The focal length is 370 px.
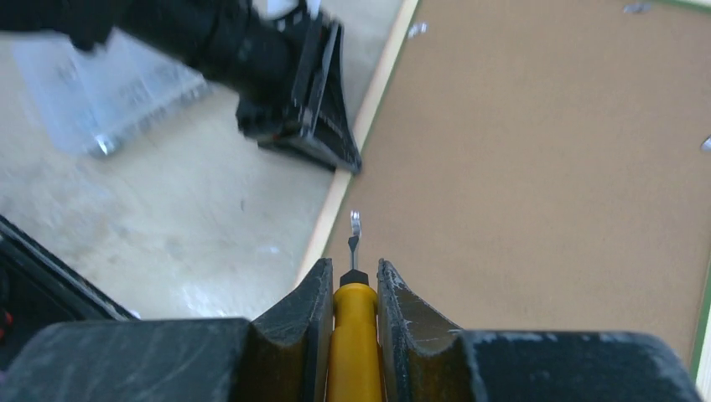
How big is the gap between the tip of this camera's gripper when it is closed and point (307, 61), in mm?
168

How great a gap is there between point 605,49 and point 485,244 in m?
0.223

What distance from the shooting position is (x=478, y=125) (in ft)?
1.105

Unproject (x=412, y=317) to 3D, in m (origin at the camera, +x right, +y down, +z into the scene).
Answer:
(0.012, 0.026, 0.085)

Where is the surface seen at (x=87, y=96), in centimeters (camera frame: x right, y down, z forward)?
(-25.8, -10.3, 33.8)

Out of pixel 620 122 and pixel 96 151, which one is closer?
pixel 620 122

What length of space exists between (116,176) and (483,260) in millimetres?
367

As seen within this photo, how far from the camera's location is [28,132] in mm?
384

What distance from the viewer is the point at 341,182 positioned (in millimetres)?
344

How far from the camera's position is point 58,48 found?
0.349 meters

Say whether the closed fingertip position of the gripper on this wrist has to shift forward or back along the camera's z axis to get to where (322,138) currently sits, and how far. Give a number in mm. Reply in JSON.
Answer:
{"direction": "forward", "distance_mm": 133}

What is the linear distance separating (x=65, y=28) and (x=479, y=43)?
0.325 m

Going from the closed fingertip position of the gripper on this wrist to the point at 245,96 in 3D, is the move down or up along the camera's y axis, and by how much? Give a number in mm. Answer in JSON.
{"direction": "up", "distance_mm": 104}

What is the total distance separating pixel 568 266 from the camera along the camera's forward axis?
309 mm

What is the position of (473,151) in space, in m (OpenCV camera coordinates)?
(0.101, -0.050, 0.332)

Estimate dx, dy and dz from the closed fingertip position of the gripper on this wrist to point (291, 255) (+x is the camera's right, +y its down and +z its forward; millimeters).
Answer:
(-64, 19, 188)

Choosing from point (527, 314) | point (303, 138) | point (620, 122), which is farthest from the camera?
point (620, 122)

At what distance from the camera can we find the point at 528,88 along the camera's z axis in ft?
1.117

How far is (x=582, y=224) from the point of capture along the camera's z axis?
0.313 metres

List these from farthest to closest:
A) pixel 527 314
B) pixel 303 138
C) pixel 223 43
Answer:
pixel 527 314 > pixel 303 138 > pixel 223 43

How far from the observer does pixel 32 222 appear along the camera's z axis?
0.364 metres

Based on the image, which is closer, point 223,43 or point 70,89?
point 223,43

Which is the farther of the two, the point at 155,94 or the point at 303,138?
the point at 155,94

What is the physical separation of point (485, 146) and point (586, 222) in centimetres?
10.8

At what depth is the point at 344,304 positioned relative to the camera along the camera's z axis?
119 mm

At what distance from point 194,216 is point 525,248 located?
1.005ft

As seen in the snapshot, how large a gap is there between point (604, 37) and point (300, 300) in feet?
1.312
